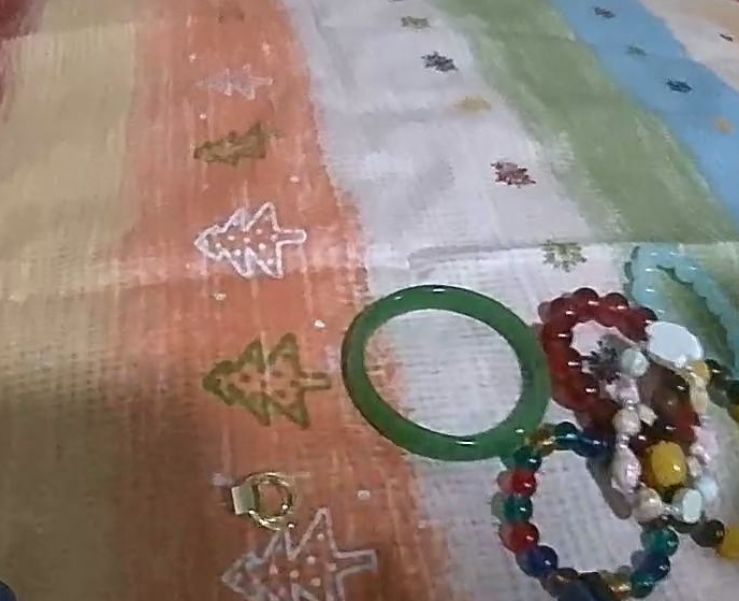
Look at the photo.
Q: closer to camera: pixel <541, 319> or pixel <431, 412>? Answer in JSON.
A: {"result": "pixel <431, 412>"}
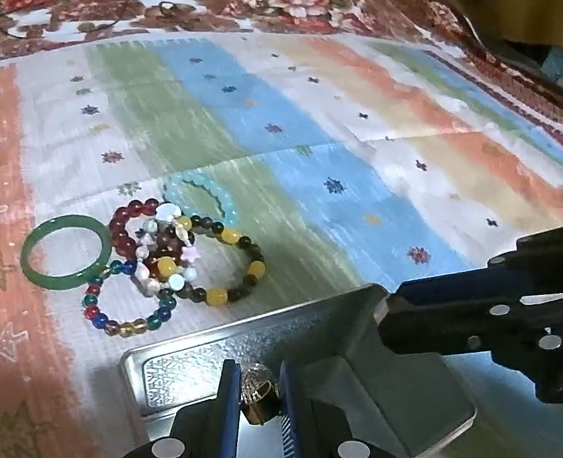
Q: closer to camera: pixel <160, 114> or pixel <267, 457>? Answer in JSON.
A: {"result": "pixel <267, 457>"}
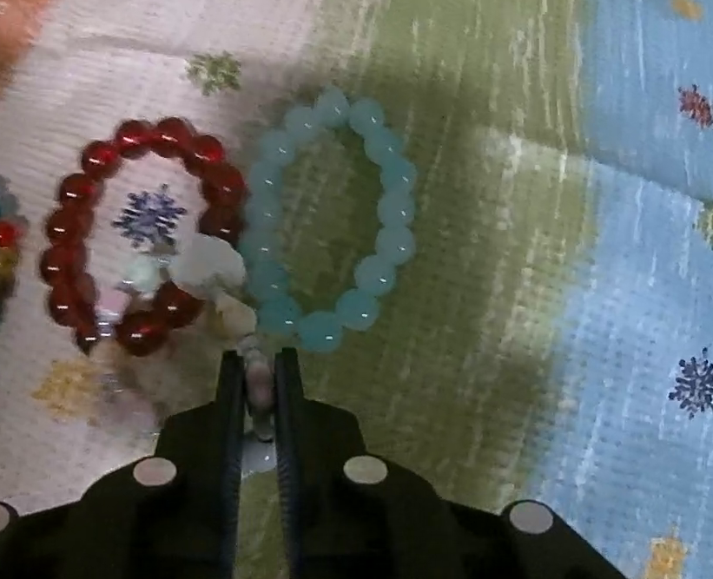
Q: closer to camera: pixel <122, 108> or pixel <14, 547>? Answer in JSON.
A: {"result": "pixel <14, 547>"}
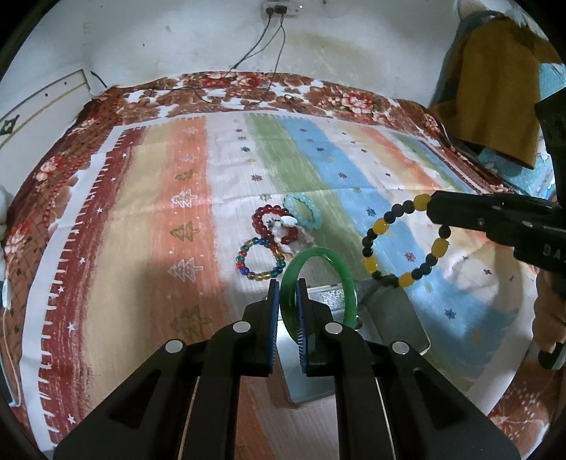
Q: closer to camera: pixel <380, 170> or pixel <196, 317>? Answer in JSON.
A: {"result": "pixel <196, 317>"}
